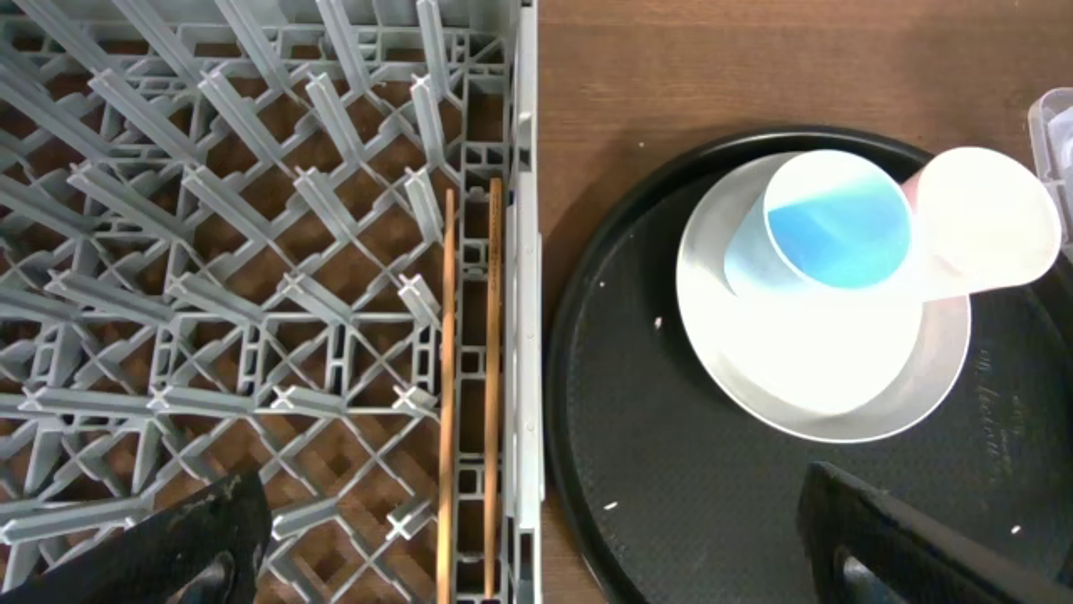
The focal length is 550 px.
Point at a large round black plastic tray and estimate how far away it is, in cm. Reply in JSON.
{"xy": [679, 475], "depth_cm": 32.4}
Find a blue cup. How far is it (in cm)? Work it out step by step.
Position in the image: (822, 242)
Edges: (813, 151), (821, 294)
Size in the image = sqrt((821 - 813)**2 + (294 - 151)**2) = 143 px
Actual size ~ 7.5 cm
Distance = focal length * actual size / size in the image = 550 * 7.5 / 143 = 28.8 cm
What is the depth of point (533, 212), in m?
0.254
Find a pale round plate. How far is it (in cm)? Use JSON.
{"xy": [840, 369], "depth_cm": 34.3}
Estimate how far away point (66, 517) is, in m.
0.248
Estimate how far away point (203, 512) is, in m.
0.078
